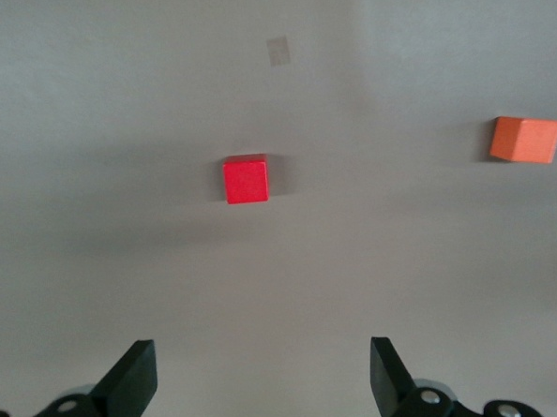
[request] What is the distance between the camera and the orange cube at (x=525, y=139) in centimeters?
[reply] 40.8 centimetres
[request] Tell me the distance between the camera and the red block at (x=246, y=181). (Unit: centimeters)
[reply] 42.3 centimetres
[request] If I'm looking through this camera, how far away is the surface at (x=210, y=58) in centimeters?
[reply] 42.0 centimetres
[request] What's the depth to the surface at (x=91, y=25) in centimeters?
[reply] 40.7 centimetres
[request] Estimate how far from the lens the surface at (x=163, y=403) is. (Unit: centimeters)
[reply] 57.7 centimetres
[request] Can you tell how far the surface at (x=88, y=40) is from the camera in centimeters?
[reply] 41.1 centimetres
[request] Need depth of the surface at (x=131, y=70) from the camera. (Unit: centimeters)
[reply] 42.2 centimetres
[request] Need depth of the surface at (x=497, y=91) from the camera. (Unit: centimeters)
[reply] 43.6 centimetres
